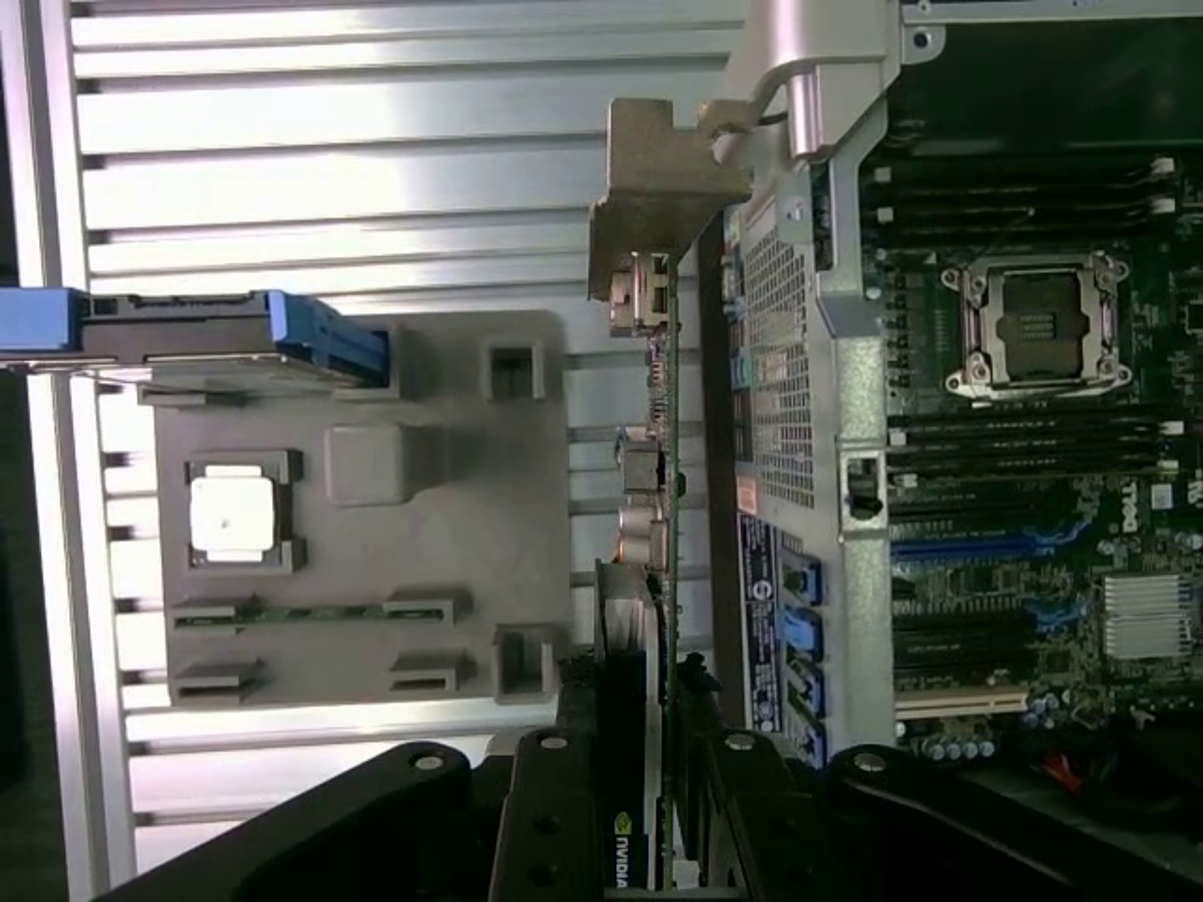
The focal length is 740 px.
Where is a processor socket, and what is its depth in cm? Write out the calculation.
Position in the image: (1038, 314)
Endpoints: (963, 330), (1115, 325)
Size in the image = sqrt((1115 - 963)**2 + (330 - 325)**2) = 152 px
Real size ~ 8.3 cm
Distance = focal length * real size / size in the image = 740 * 8.3 / 152 = 40.4 cm
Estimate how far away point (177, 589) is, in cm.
39.1
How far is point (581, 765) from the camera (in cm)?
10.0
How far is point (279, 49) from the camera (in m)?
0.394
